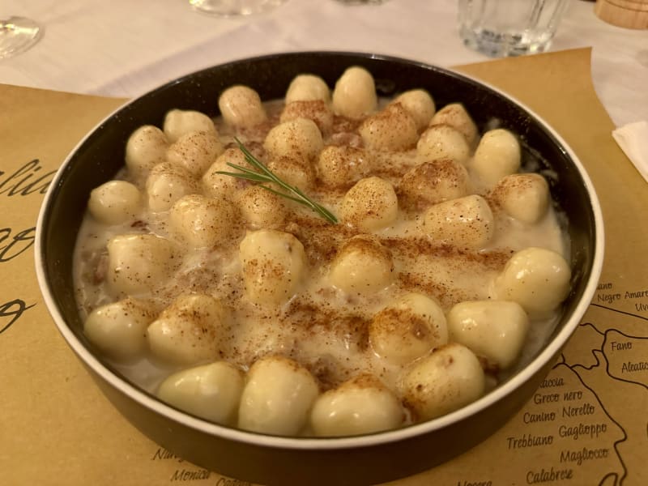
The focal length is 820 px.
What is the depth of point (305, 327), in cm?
24.8
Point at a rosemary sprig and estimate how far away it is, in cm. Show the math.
Pixel: (274, 179)
Endpoints: (228, 163), (336, 219)
Span in pixels = sqrt((336 - 228)^2 + (219 - 163)^2) = 122 px
Actual span ≈ 4.2 cm
Depth = focal length * actual span / span in pixels = 820 * 4.2 / 122 = 28.2 cm
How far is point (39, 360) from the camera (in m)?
0.258
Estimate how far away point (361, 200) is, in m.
0.275
